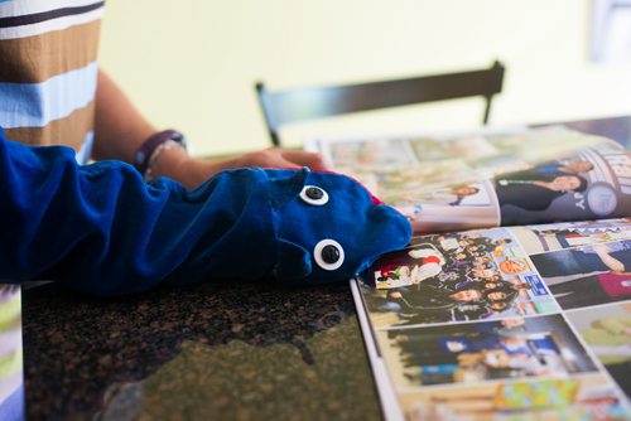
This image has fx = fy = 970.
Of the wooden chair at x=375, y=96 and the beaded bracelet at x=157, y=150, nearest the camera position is the beaded bracelet.
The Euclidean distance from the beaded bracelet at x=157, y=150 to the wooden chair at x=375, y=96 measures 21.2 in.
